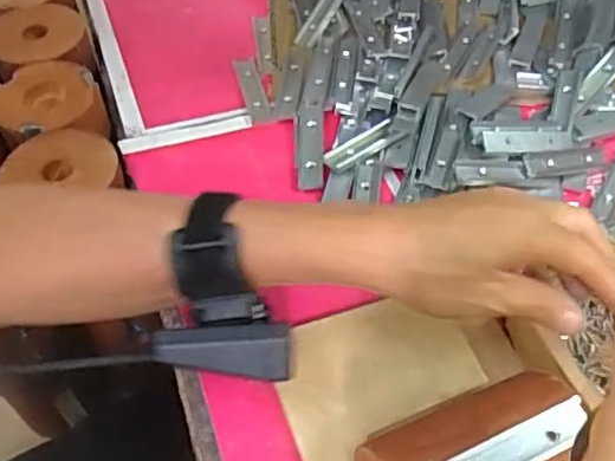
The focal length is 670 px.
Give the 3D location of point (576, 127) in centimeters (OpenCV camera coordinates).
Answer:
(21.5, -8.3, 52.8)

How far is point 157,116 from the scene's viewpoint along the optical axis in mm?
541

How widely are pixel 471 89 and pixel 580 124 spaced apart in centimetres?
9.1

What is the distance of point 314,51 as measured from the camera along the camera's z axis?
1.889 feet

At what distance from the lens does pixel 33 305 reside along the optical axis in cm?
33.3

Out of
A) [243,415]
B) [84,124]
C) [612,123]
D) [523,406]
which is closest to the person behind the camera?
[523,406]

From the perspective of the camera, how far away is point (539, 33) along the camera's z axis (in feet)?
1.97

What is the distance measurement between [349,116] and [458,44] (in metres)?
0.14

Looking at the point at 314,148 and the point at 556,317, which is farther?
the point at 314,148

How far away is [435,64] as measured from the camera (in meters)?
0.57

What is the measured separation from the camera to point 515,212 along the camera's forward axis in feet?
1.04

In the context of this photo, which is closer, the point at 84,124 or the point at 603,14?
the point at 84,124

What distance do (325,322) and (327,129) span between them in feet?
0.59

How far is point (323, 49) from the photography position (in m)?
0.58

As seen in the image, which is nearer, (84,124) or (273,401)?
(273,401)

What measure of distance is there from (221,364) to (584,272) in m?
0.19

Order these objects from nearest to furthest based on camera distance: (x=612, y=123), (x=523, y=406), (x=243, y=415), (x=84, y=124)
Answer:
(x=523, y=406), (x=243, y=415), (x=84, y=124), (x=612, y=123)

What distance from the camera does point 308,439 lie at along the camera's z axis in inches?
14.89

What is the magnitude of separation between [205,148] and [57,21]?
177 millimetres

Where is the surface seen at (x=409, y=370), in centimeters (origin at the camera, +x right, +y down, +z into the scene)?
(6.0, 8.2, 40.0)

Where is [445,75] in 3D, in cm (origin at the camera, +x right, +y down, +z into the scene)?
(11.6, -13.1, 55.8)

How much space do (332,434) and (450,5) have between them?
0.46 metres

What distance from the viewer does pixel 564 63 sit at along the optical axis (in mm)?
554
